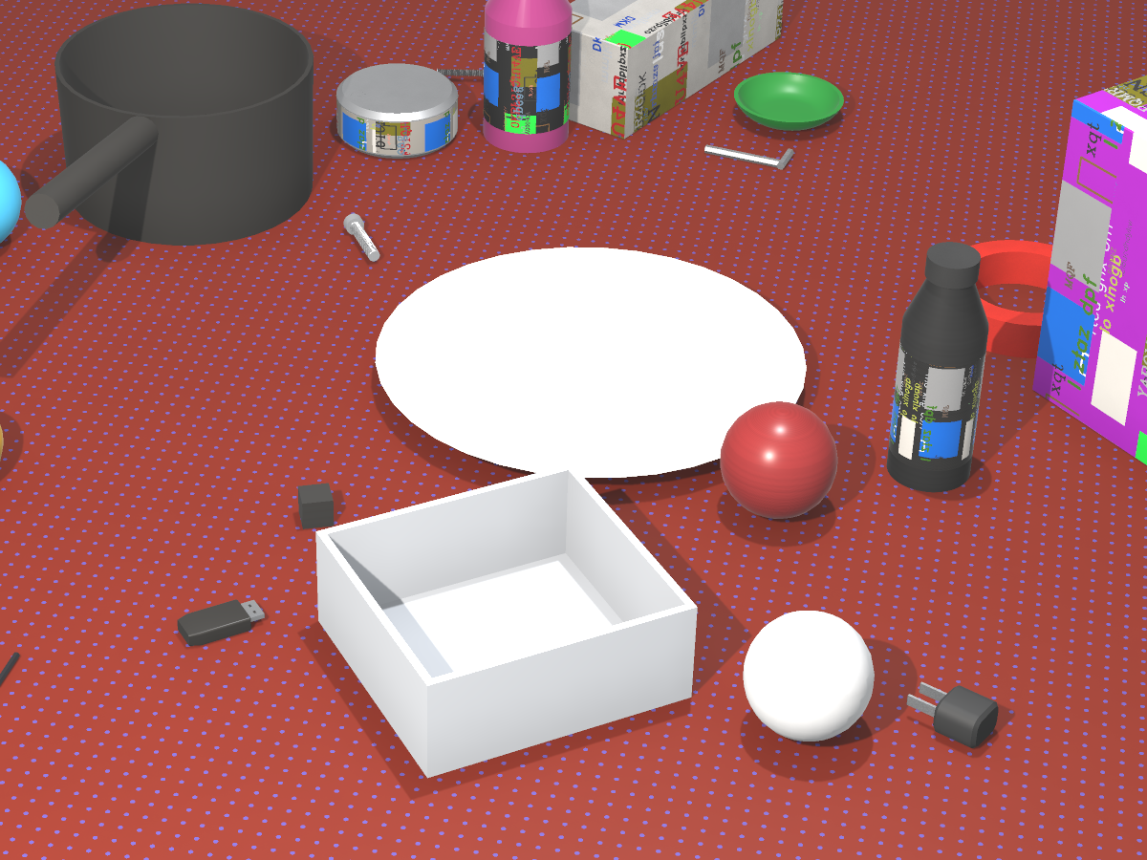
- Compute the depth of the can at (397, 111) in camera coordinates. Answer in cm.
- Approximately 193 centimetres.
- distance camera point (818, 756)
Answer in cm.
- Its depth is about 143 centimetres.
- The bolt at (360, 235): more than 400 centimetres from the lens or not? Answer yes or no.
- No.
- How much distance separates the camera from the ball at (809, 676), in cm?
- Somewhere near 140 centimetres.
- Depth of point (300, 661) from the viewer, in cm?
- Roughly 148 centimetres.
